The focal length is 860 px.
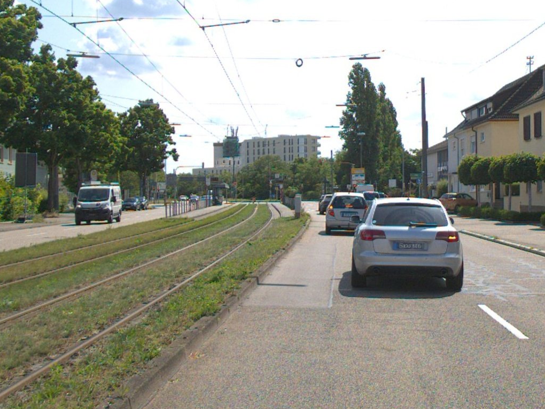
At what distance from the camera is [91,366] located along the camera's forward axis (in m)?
7.90

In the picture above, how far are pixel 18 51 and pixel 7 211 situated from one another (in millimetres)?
15782

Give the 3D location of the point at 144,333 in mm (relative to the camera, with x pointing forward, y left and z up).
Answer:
(9283, 1331, -1293)

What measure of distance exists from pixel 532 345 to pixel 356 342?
182 centimetres

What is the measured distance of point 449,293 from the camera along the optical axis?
13383 millimetres

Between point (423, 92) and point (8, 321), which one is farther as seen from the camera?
point (423, 92)

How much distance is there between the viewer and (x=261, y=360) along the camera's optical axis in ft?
26.5

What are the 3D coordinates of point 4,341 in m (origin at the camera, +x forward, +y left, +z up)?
(9.34, 2.76, -1.35)

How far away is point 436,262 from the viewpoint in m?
13.0

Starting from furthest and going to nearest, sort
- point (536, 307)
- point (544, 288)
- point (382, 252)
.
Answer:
point (544, 288) → point (382, 252) → point (536, 307)

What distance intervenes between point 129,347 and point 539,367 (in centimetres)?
390

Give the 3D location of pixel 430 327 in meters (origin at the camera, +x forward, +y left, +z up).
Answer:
(10.00, -1.86, -1.38)

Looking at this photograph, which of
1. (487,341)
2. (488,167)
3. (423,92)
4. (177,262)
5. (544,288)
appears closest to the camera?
(487,341)

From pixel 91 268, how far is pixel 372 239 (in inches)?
281

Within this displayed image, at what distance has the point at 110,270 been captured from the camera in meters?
17.6

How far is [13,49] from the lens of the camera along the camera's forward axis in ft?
145

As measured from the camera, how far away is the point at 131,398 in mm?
6179

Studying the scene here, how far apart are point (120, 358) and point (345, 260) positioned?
40.5ft

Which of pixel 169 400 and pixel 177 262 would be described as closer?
pixel 169 400

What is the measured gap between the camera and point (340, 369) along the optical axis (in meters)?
7.59

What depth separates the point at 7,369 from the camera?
7944 mm

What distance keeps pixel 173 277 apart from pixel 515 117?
171ft
